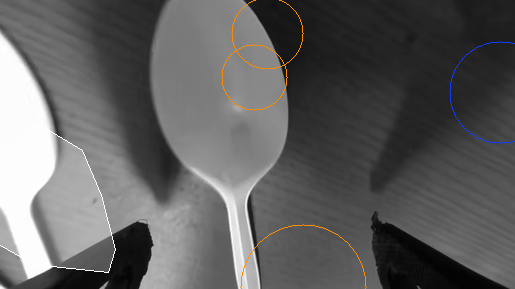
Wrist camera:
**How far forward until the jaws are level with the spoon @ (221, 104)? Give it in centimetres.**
1.1 cm.

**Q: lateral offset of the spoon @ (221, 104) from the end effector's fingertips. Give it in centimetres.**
Left: 1.1 cm.

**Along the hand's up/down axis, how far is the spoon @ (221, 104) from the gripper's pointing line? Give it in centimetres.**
Up: 4.7 cm.

